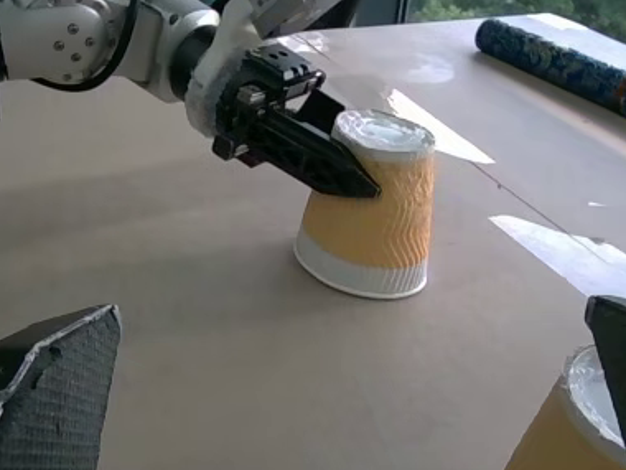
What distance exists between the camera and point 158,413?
0.907 ft

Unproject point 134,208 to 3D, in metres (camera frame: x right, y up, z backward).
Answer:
(-0.113, 0.017, -0.408)

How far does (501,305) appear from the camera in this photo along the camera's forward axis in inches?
14.42

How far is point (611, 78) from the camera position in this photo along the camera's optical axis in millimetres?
635

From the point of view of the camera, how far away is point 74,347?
0.08 m

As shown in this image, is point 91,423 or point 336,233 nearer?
point 91,423

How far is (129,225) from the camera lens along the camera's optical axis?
393 millimetres

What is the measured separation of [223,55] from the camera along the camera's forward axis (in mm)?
345

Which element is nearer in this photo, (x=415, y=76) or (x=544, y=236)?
(x=544, y=236)

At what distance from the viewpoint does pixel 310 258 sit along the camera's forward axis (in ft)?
1.21

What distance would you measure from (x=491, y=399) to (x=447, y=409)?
0.078 feet

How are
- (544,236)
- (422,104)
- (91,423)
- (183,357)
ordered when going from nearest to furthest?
(91,423)
(183,357)
(544,236)
(422,104)

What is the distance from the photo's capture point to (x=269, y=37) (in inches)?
13.80

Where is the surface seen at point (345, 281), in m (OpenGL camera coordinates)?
(0.017, -0.026, -0.360)

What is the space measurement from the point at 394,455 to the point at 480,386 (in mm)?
64

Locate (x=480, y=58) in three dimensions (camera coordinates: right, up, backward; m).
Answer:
(0.189, 0.199, -0.745)

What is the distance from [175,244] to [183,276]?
1.18 inches

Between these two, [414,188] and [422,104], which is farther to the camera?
[422,104]

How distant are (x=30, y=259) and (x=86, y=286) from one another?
41 millimetres

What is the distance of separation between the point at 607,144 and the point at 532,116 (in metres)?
0.07

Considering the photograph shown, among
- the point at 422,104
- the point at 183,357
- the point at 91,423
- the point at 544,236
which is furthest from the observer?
the point at 422,104

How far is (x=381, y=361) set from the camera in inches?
12.54

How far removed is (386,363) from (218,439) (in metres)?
0.09
